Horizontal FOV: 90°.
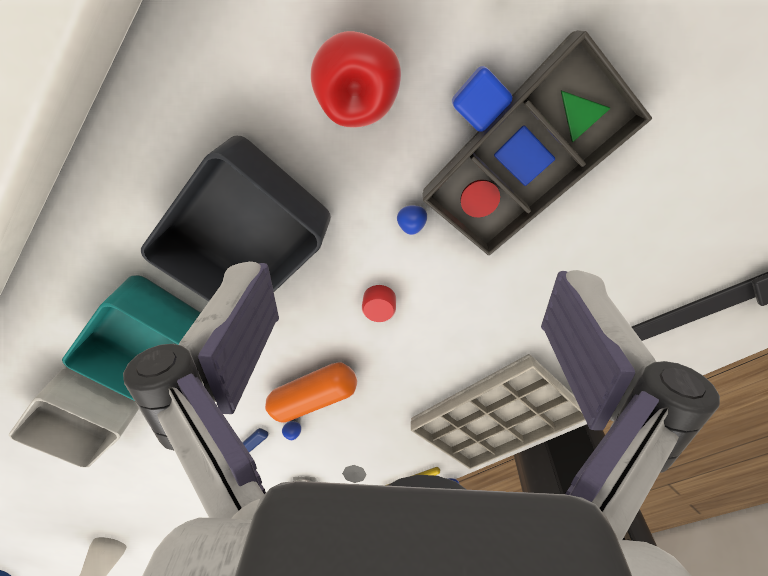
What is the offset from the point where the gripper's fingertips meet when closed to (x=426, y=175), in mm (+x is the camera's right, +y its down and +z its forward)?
(22, -84, 144)

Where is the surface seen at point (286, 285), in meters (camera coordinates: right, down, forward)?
(-0.088, -0.002, 0.345)

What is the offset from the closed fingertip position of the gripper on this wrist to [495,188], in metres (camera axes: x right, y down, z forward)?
(0.070, -0.073, 0.138)

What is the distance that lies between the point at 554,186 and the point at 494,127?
6.7 centimetres

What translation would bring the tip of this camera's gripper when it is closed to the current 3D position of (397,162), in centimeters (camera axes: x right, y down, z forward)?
(0.1, -9.2, 13.9)

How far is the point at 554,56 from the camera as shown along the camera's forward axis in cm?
22.3

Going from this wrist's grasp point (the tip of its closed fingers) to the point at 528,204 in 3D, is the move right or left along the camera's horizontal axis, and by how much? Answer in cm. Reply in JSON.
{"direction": "right", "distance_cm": 9.7}

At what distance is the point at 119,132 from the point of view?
272mm

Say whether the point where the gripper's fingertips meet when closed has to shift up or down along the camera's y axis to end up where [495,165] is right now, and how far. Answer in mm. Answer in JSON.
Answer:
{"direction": "up", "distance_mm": 87}

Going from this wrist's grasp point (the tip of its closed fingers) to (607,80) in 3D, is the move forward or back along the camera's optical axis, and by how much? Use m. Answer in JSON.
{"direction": "forward", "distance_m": 0.098}

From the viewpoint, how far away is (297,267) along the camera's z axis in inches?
10.96

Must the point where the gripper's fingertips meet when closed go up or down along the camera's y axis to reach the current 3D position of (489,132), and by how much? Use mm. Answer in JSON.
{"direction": "up", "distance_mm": 100}

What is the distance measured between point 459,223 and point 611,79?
0.124 m

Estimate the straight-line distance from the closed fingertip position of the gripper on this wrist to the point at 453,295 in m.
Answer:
0.213

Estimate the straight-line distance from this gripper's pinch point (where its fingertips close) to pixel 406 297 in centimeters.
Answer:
21.1

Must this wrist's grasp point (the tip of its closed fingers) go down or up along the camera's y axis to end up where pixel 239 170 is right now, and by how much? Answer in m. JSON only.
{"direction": "up", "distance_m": 0.075}

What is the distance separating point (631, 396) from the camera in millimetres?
94

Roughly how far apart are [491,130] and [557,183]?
6.7 centimetres

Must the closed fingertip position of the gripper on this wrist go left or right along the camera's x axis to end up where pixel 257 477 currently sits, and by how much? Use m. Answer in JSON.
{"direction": "left", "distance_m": 0.035}

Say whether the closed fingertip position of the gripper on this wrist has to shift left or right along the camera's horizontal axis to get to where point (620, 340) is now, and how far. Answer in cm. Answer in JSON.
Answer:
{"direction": "right", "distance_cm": 5.2}
